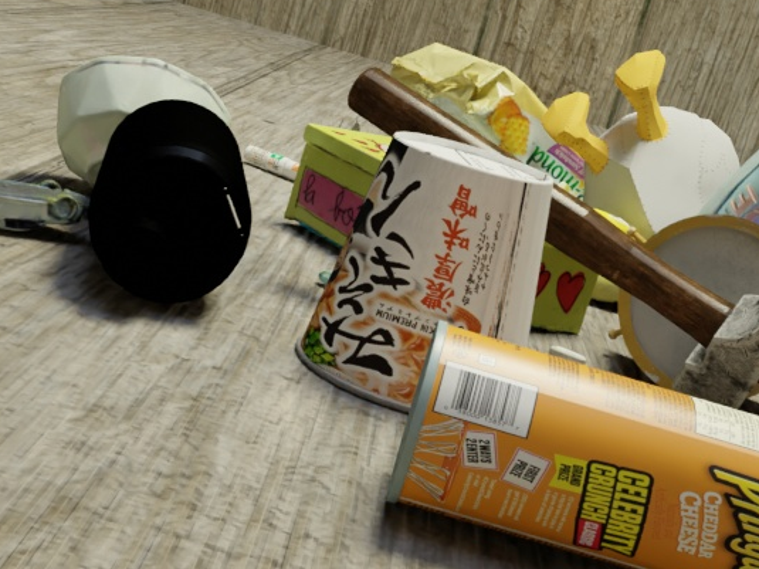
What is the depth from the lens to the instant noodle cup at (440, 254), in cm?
67.8
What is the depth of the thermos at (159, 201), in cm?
73.5
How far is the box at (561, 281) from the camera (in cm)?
92.5
